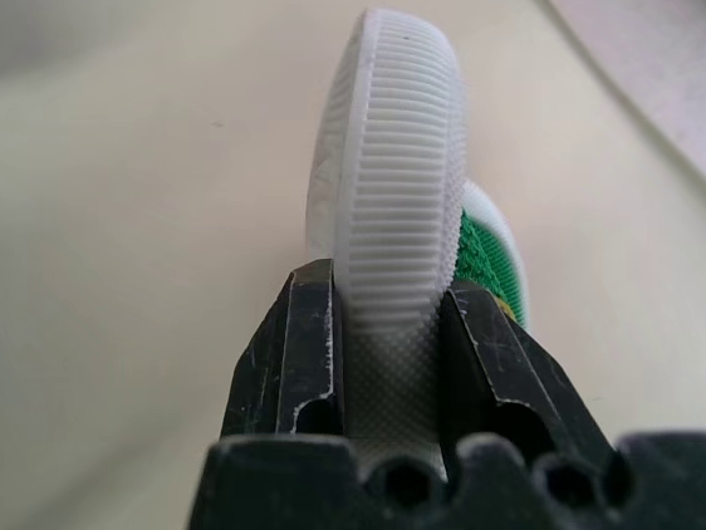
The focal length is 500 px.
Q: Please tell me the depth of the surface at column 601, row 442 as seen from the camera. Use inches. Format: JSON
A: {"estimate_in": 2.4}
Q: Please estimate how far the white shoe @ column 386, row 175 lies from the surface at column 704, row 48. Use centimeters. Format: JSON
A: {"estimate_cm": 22.3}
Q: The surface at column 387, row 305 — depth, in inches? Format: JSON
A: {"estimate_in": 3.0}
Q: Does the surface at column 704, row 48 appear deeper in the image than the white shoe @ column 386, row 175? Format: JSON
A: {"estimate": true}
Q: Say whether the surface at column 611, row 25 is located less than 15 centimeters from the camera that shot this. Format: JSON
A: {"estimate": false}
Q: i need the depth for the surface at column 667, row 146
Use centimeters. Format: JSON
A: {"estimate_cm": 21.0}
